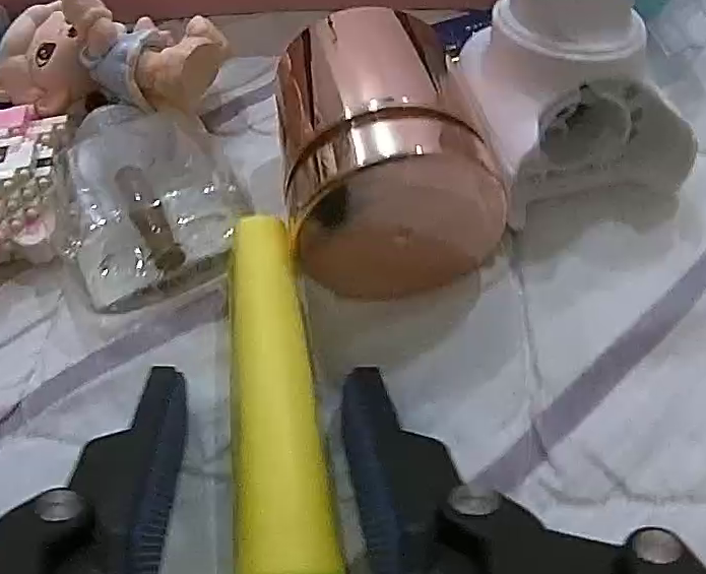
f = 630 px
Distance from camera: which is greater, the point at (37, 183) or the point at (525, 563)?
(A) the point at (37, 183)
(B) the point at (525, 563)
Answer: A
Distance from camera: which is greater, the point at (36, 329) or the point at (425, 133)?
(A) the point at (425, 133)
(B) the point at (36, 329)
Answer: B
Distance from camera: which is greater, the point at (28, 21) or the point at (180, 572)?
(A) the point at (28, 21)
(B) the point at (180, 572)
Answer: A
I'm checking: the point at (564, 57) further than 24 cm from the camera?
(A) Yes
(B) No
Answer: B
